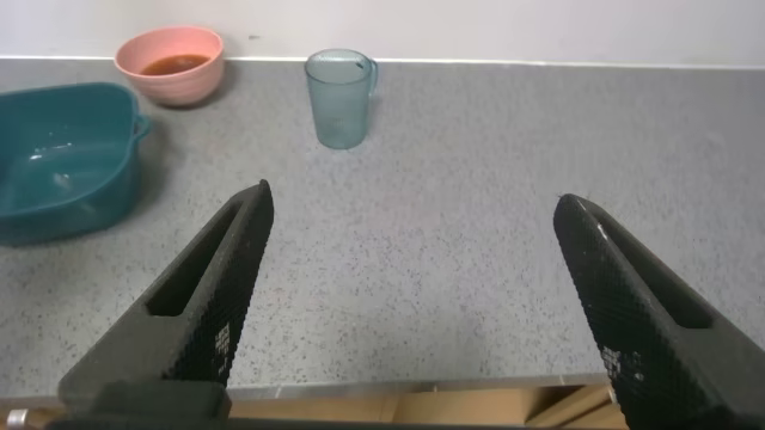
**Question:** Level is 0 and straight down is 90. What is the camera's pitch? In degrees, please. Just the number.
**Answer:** 51

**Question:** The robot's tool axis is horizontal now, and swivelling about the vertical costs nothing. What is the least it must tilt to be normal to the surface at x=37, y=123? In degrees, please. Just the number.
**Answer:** 19

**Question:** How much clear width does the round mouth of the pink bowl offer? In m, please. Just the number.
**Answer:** 0.138

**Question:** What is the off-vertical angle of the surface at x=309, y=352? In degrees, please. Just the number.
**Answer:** 90

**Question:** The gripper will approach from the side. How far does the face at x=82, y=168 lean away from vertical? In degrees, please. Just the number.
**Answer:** 84

